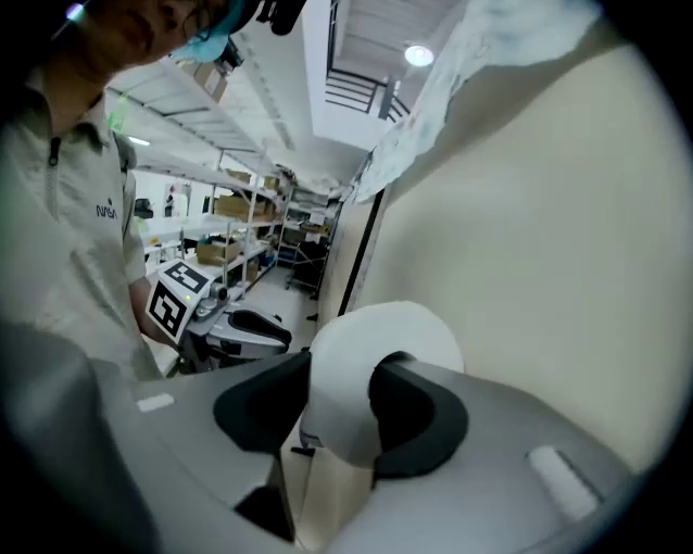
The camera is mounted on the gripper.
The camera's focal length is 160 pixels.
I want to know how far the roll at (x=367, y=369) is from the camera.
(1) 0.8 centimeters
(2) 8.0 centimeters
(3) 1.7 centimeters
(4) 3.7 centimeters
2
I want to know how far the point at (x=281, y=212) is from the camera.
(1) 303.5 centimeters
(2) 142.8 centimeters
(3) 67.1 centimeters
1
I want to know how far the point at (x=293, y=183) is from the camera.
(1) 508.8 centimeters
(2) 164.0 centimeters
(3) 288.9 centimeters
3
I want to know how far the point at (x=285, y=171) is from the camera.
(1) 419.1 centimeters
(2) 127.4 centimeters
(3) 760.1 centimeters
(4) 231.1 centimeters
4
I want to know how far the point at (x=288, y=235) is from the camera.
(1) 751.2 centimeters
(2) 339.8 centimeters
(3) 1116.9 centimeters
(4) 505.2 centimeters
2
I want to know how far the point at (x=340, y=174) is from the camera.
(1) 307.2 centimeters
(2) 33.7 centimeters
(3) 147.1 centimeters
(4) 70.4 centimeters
1
